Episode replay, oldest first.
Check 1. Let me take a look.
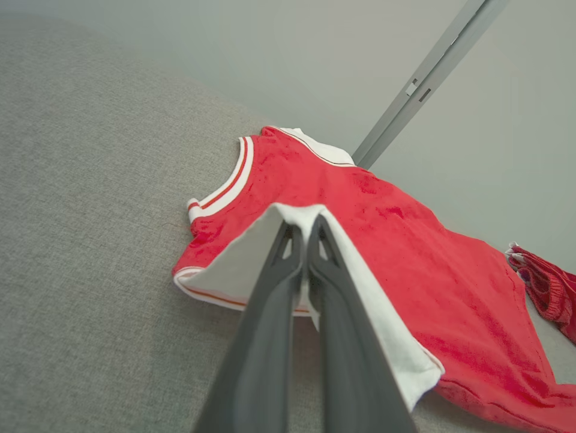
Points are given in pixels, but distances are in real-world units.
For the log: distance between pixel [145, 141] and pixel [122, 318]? 14.4 centimeters
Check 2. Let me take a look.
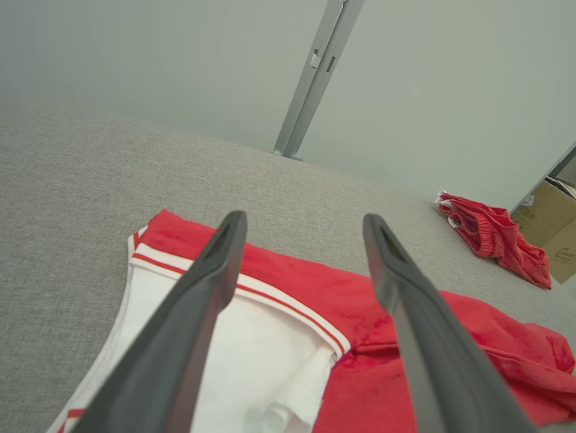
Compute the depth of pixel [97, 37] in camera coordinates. 49.1 centimeters
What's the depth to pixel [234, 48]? 55.6 centimeters
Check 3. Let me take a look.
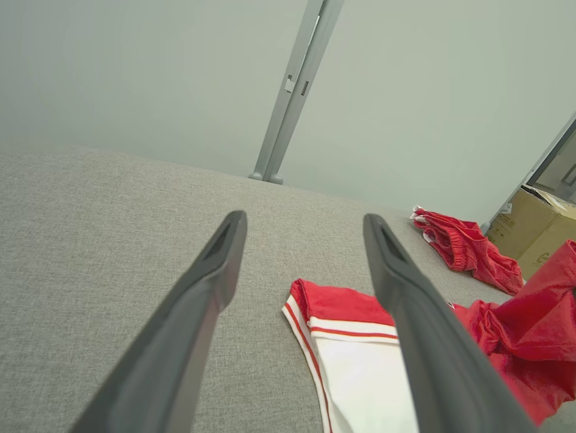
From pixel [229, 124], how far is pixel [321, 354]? 54.4 centimeters
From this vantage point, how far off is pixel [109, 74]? 52.7 centimeters
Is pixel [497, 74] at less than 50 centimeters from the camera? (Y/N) N
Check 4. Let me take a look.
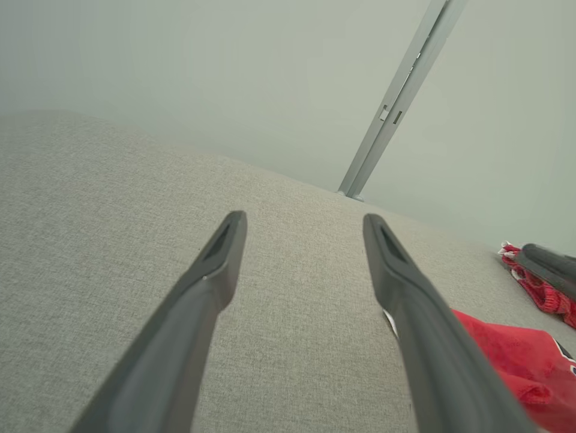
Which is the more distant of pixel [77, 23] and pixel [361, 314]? pixel [77, 23]
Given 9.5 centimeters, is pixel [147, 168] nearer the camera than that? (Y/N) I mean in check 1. N
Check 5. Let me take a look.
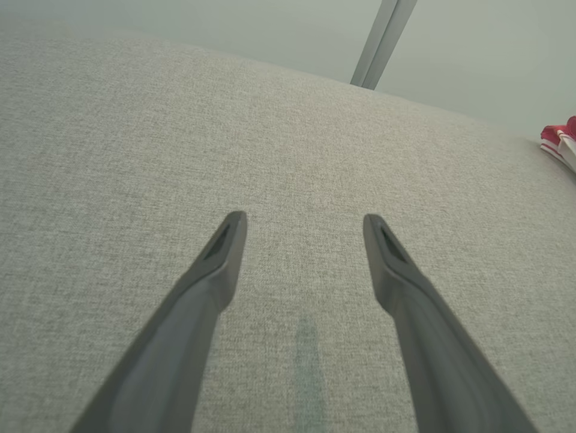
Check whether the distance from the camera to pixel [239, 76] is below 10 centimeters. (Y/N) N
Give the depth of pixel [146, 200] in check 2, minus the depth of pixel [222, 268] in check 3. 15.9 centimeters
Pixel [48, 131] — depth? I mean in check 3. 55.7 centimeters
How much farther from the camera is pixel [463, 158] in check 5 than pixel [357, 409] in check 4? 7.1 centimeters
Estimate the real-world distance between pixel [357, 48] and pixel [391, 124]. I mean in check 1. 18.4 centimeters
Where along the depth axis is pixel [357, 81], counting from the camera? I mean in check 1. 61.0 centimeters
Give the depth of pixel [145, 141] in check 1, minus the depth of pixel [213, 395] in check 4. 5.8 centimeters
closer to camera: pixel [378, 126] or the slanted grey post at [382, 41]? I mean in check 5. pixel [378, 126]
